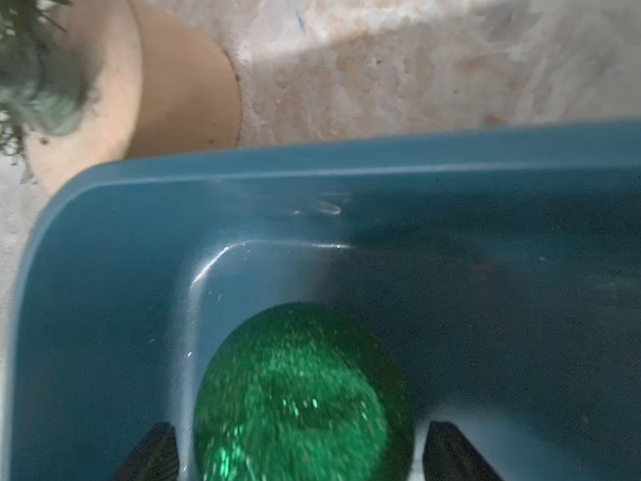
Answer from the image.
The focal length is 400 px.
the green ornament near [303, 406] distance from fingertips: 1.2 cm
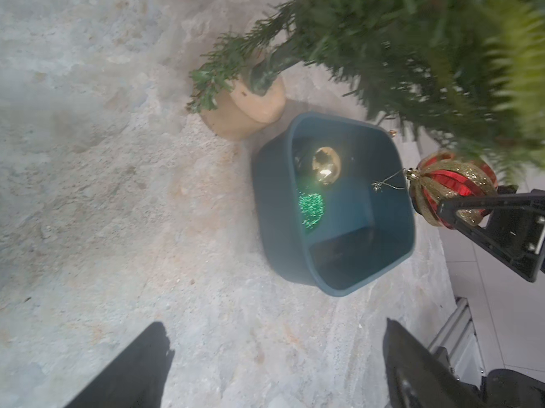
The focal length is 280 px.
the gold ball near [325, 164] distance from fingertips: 21.5 cm
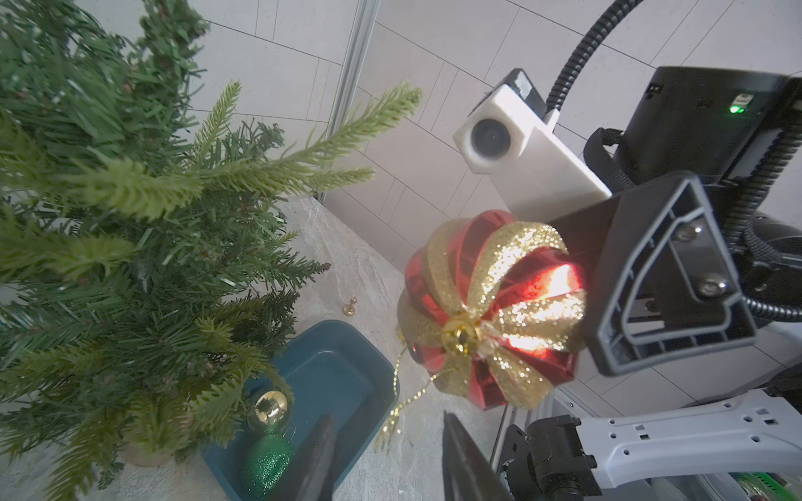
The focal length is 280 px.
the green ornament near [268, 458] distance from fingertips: 29.3 cm
